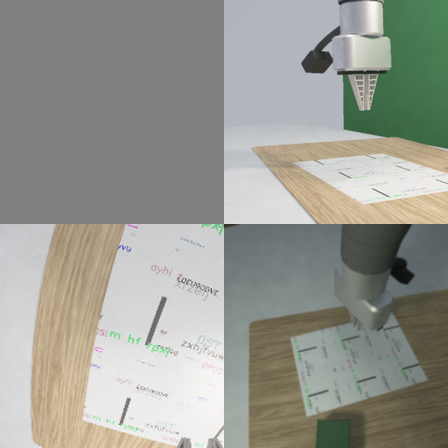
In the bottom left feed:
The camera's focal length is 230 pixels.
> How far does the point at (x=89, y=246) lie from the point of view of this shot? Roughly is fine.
roughly 19 cm
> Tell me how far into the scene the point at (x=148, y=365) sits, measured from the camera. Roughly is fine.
roughly 22 cm
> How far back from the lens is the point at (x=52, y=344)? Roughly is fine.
roughly 24 cm
